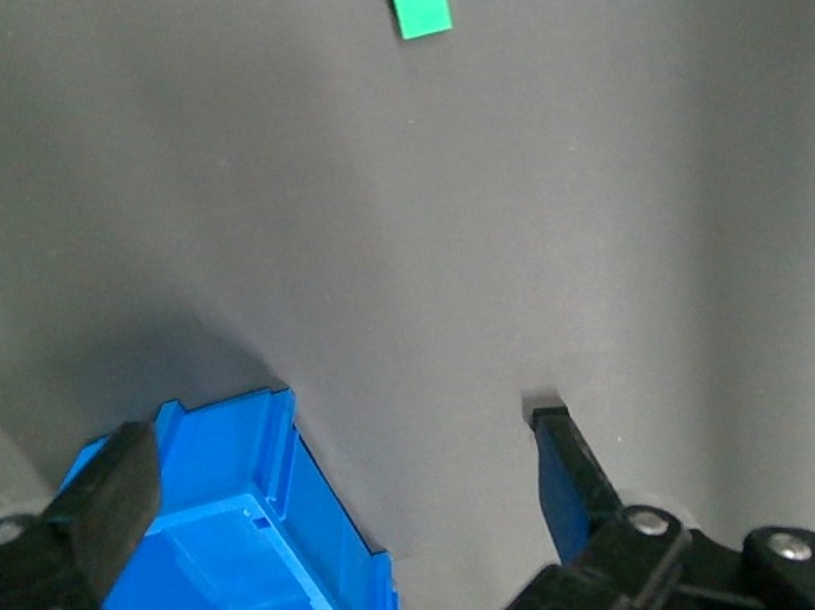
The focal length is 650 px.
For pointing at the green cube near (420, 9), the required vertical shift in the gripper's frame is up.
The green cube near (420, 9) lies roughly 15in from the fingertips.
